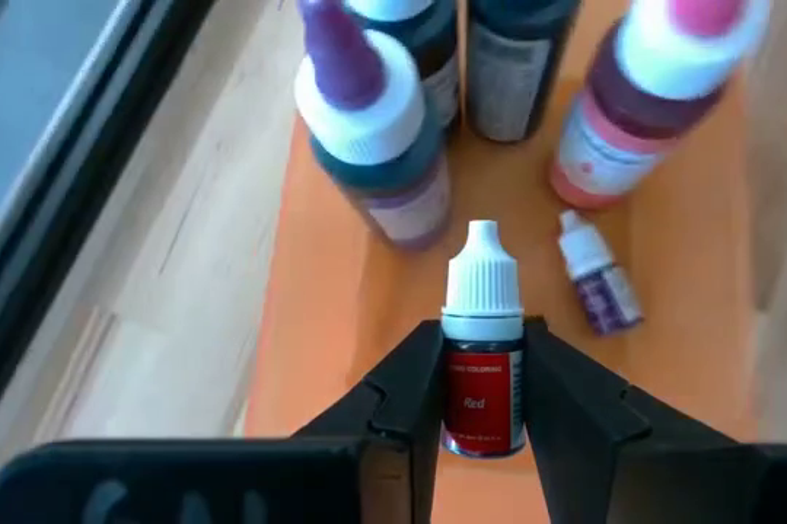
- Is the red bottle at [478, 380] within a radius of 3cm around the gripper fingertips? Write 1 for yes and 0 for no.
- 1
